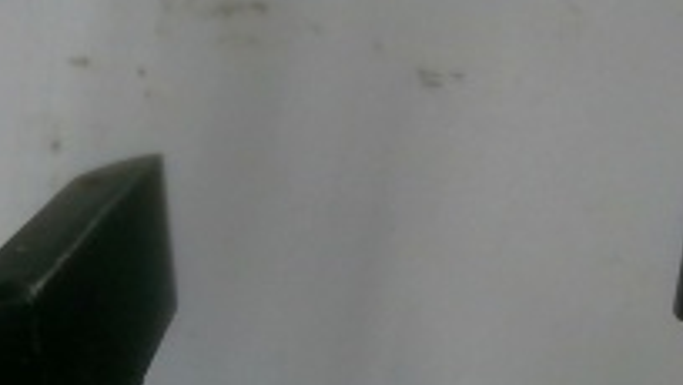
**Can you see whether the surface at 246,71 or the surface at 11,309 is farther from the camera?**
The surface at 246,71.

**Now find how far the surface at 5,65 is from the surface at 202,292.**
11.0 centimeters.

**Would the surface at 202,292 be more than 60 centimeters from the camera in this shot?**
No.

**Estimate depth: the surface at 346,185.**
25.7 centimeters.

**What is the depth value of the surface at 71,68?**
26.3 centimeters.

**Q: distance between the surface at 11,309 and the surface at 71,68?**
21.4 centimeters.

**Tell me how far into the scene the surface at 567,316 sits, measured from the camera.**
25.3 centimeters.

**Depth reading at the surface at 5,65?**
26.5 centimeters.

